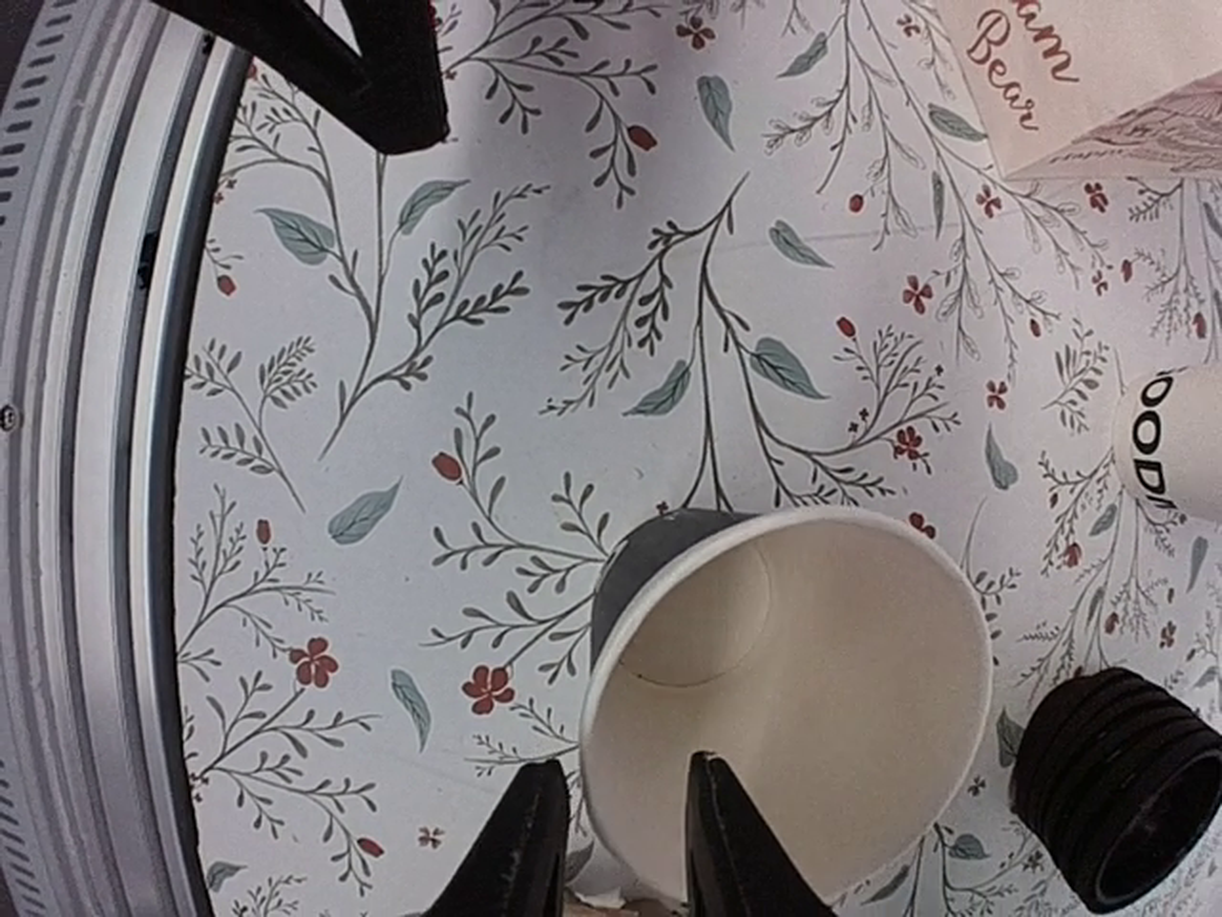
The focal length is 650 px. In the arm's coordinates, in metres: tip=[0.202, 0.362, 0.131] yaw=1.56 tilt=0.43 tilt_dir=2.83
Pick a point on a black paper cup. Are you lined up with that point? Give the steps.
Black paper cup: at (1117, 768)
Where the gripper would land: (608, 738)
Error right in the image ~ 0.199 m
Error up in the image ~ -0.076 m
Image right, in the arm's axes = (cos(yaw), sin(yaw)) = (cos(1.56), sin(1.56)) = (0.011, 1.000)
Image up, in the arm's axes = (-sin(yaw), cos(yaw)) = (-1.000, 0.011)
Move = error right * image right + error up * image up = 0.199 * (0.011, 1.000) + (-0.076) * (-1.000, 0.011) = (0.078, 0.198) m
Target = tip + move = (0.202, 0.362) + (0.078, 0.198) = (0.280, 0.560) m
Length of the move = sqrt(0.078**2 + 0.198**2) = 0.213 m
Lined up (within 0.02 m)? 0.213 >= 0.02, so no
